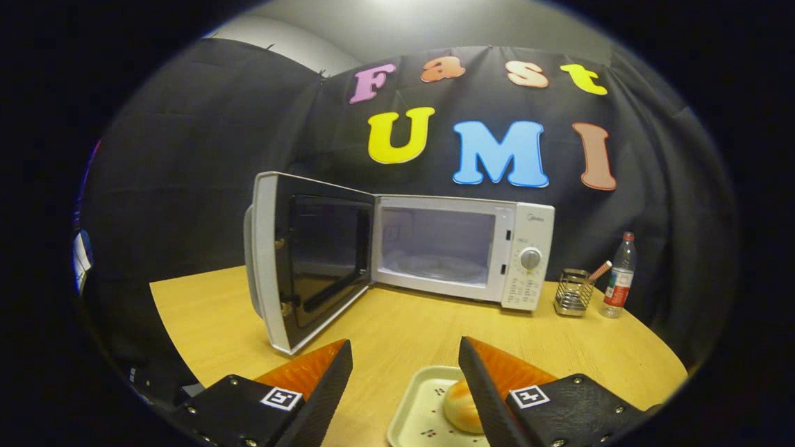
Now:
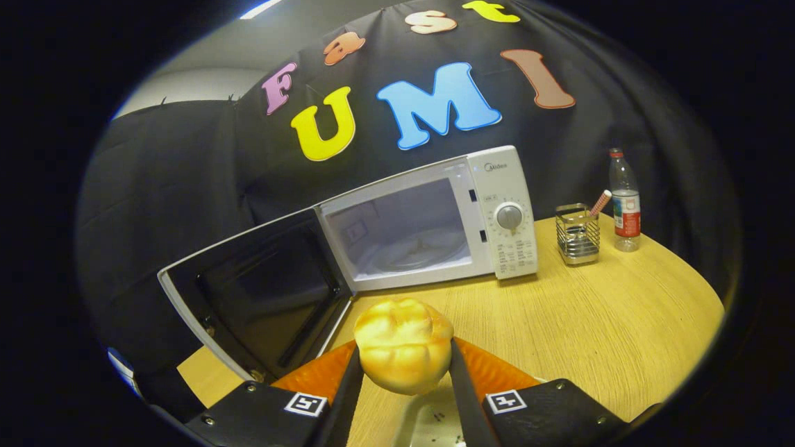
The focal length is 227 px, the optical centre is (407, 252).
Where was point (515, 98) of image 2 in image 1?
[566, 170]
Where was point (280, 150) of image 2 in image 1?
[347, 138]
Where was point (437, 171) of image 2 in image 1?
[487, 207]
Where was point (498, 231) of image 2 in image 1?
[518, 267]
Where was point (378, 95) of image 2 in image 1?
[455, 127]
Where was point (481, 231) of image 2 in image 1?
[503, 265]
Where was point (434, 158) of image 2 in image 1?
[485, 197]
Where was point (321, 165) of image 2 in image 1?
[377, 167]
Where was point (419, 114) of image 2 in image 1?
[482, 156]
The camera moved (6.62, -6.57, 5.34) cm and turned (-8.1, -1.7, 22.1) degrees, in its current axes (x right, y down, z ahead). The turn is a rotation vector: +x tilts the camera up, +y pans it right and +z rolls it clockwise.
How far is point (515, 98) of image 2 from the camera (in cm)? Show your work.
In image 1: (566, 170)
Lens distortion: too large to triangulate
Depth by eye ≈ 44.8 cm
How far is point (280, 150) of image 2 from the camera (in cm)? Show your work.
In image 1: (347, 138)
Lens distortion: too large to triangulate
Depth by eye ≈ 76.2 cm
